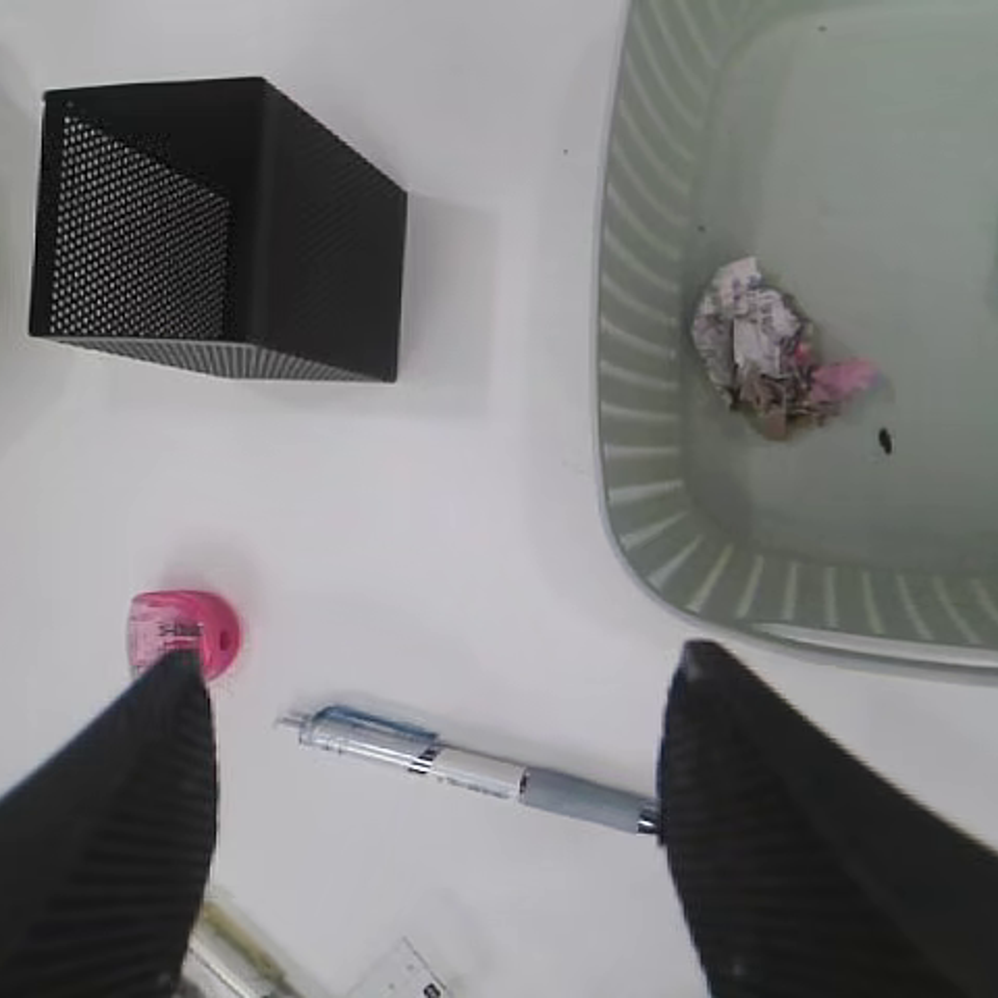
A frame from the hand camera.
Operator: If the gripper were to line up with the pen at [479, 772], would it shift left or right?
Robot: Right
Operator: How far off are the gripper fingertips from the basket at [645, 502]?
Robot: 7.0 inches
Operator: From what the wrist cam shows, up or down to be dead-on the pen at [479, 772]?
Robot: Down
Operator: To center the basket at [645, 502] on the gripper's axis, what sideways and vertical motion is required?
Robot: 2.5 inches right, 2.2 inches down
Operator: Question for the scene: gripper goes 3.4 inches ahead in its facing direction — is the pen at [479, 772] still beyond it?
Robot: Yes
